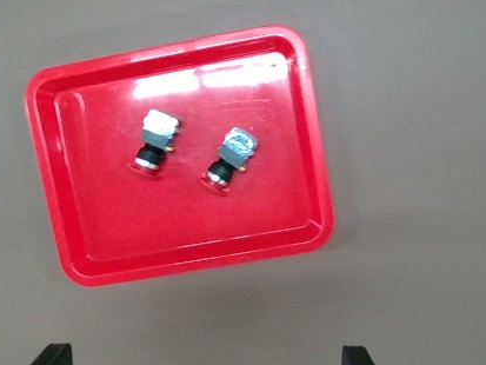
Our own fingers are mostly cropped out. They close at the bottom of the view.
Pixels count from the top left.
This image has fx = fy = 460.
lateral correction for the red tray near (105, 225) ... 6.1 in left
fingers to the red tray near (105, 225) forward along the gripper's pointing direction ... 15.8 in
